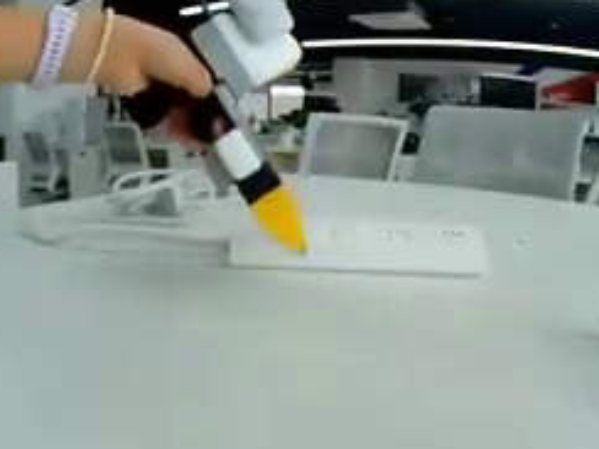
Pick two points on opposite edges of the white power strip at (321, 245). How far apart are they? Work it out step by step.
True size ≈ 19.9 cm
Endpoints: (232, 242), (484, 251)
Size in pixels = √((484 − 232)² + (251 − 242)²) = 252 px
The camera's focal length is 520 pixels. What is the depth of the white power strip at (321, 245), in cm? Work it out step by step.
Distance = focal length × true size ÷ size in pixels = 520 × 19.9 ÷ 252 = 41.1 cm
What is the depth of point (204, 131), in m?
0.34
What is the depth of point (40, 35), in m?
0.24
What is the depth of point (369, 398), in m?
0.21
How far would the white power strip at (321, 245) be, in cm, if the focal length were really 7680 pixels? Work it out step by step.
Distance = focal length × true size ÷ size in pixels = 7680 × 19.9 ÷ 252 = 606.5 cm
